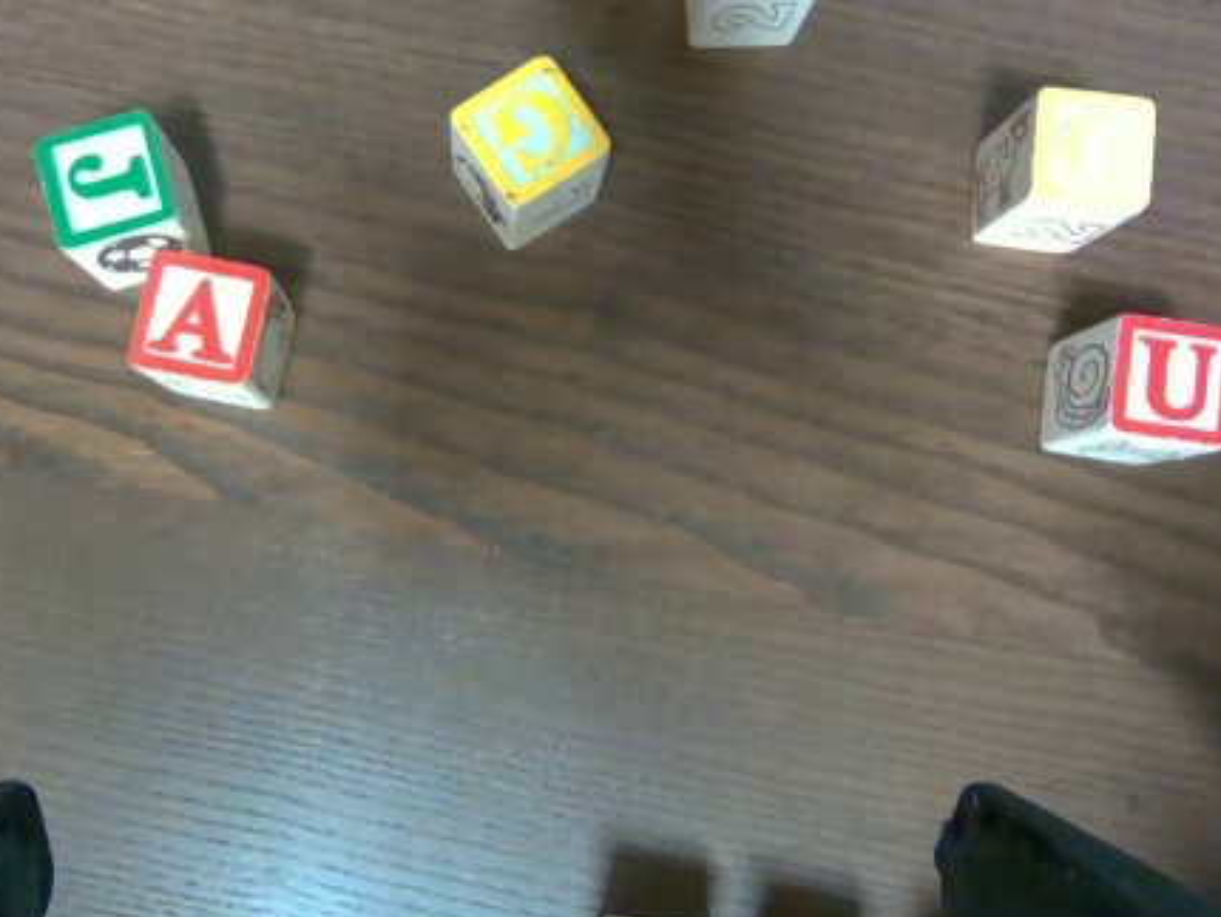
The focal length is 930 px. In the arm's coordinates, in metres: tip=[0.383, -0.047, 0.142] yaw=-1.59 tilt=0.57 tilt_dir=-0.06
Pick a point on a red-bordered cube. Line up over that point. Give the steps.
Red-bordered cube: at (217, 316)
Where the gripper would land: (468, 701)
Gap right in the picture ~ -0.062 m
Gap up in the picture ~ 0.094 m
Picture right, in the arm's axes = (cos(yaw), sin(yaw)) = (cos(-1.59), sin(-1.59)) = (-0.019, -1.000)
Picture up, in the arm's axes = (-sin(yaw), cos(yaw)) = (1.000, -0.019)
Move = gap right * picture right + gap up * picture up = -0.062 * (-0.019, -1.000) + 0.094 * (1.000, -0.019) = (0.095, 0.060) m
Target = tip + move = (0.383, -0.047) + (0.095, 0.060) = (0.478, 0.013) m
Distance to move = sqrt(0.095**2 + 0.060**2) = 0.112 m
Lined up before the move (within 0.02 m)? 0.112 >= 0.02, so no
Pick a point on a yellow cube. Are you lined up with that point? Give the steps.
Yellow cube: at (1069, 154)
Where the gripper would land: (468, 701)
Gap right in the picture ~ 0.146 m
Gap up in the picture ~ 0.137 m
Picture right, in the arm's axes = (cos(yaw), sin(yaw)) = (cos(-1.59), sin(-1.59)) = (-0.019, -1.000)
Picture up, in the arm's axes = (-sin(yaw), cos(yaw)) = (1.000, -0.019)
Move = gap right * picture right + gap up * picture up = 0.146 * (-0.019, -1.000) + 0.137 * (1.000, -0.019) = (0.134, -0.149) m
Target = tip + move = (0.383, -0.047) + (0.134, -0.149) = (0.517, -0.196) m
Distance to move = sqrt(0.134**2 + (-0.149)**2) = 0.200 m
Lined up (within 0.02 m)? 0.200 >= 0.02, so no
